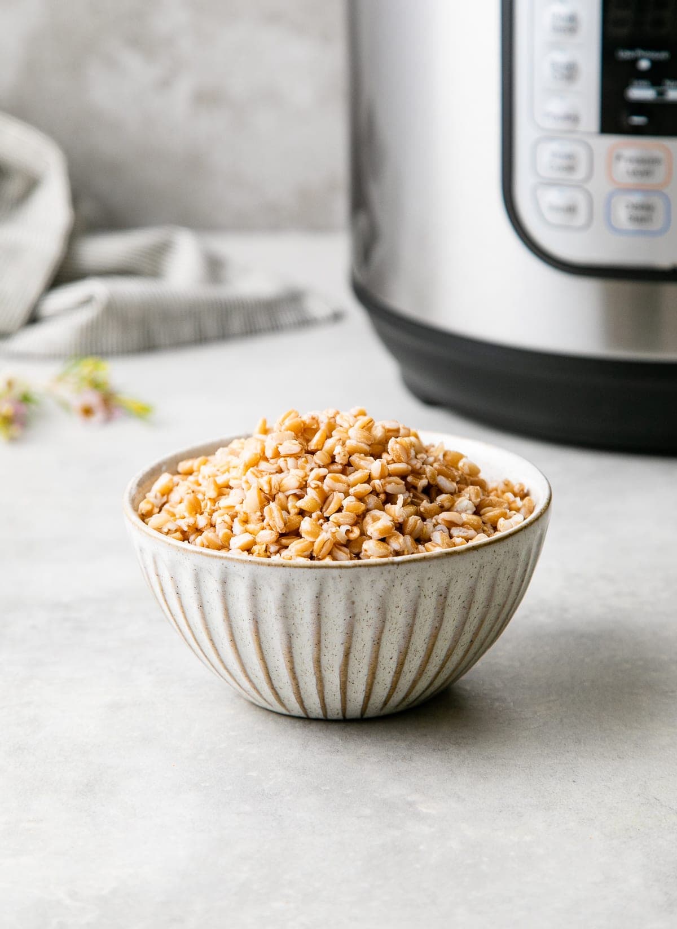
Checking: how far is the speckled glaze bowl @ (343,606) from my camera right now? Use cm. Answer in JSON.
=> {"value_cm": 48.9}
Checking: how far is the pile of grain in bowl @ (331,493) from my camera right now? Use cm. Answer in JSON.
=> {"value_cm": 50.8}
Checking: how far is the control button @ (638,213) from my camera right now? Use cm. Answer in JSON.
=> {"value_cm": 67.5}
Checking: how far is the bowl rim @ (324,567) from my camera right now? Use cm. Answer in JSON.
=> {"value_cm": 48.3}
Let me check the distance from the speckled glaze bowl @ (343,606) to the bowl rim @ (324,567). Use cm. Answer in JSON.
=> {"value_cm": 1.4}
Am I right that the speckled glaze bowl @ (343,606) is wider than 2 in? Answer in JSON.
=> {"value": true}
